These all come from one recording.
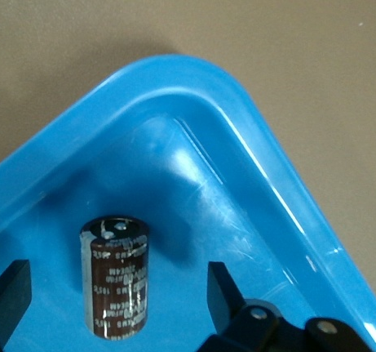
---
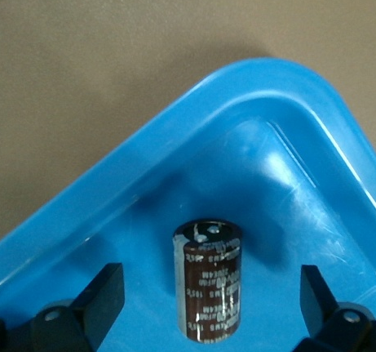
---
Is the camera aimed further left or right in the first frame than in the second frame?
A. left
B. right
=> B
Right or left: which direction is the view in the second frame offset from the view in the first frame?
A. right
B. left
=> B
